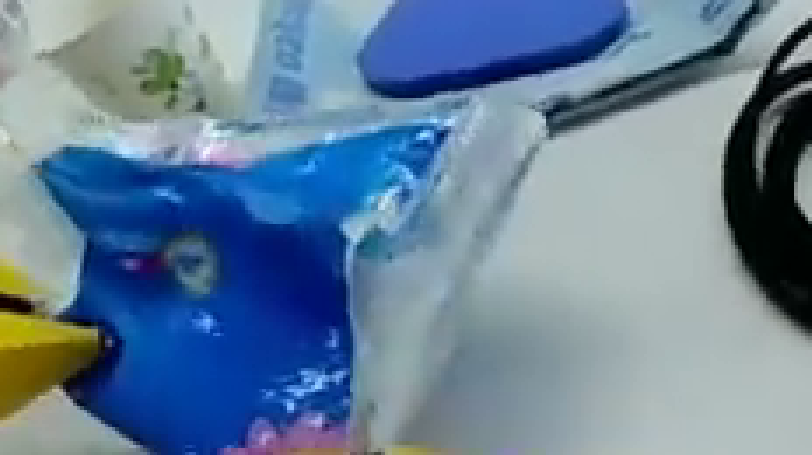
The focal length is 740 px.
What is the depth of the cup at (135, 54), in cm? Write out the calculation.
Actual size ≈ 5.6 cm
Edges: (83, 86), (194, 19)
Apparent size = √((194 − 83)² + (86 − 19)²) = 130 px
Distance = focal length × actual size ÷ apparent size = 740 × 5.6 ÷ 130 = 31.9 cm
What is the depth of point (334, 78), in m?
0.313
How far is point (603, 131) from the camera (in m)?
0.245
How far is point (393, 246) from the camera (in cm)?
13.6
